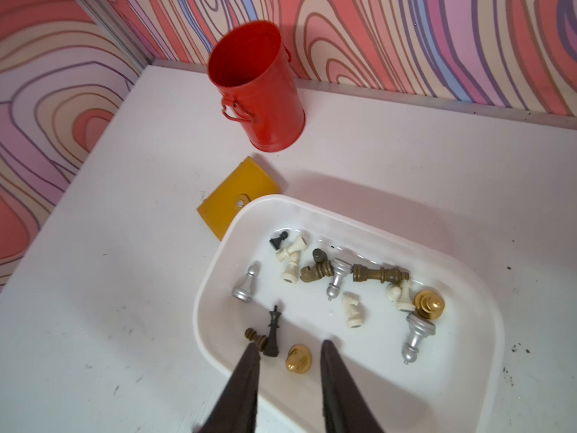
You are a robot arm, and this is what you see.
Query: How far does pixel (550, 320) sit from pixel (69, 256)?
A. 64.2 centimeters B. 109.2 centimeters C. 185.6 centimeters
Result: A. 64.2 centimeters
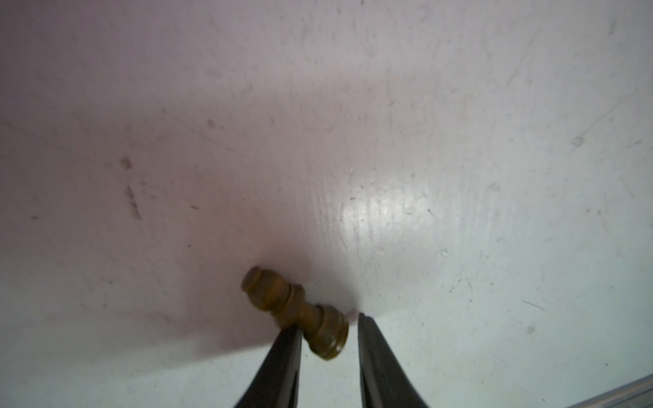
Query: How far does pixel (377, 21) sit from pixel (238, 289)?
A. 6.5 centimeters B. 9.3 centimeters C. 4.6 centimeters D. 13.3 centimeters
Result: B. 9.3 centimeters
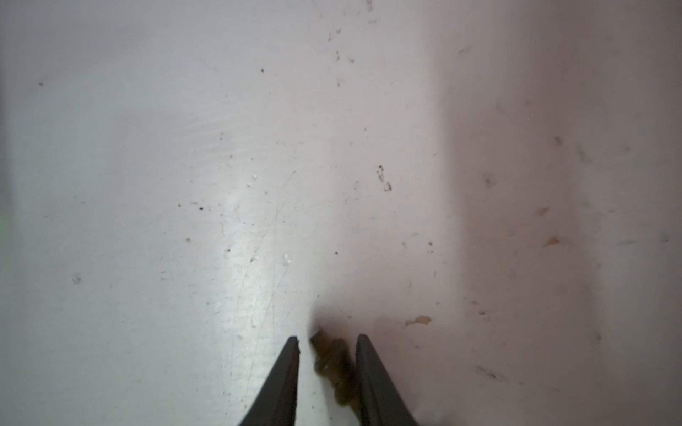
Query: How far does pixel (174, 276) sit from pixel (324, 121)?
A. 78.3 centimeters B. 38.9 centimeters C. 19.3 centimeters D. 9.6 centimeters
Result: D. 9.6 centimeters
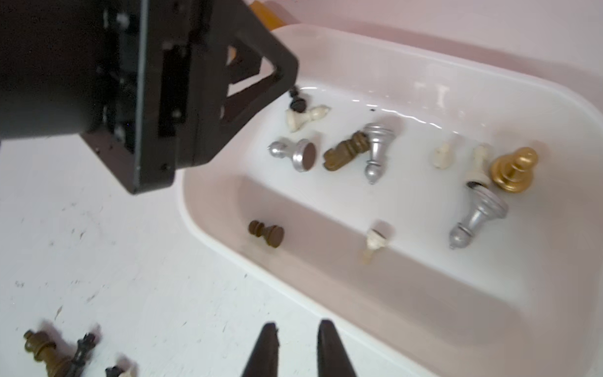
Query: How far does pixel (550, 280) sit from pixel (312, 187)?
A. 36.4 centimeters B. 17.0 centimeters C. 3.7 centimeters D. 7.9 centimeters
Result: B. 17.0 centimeters
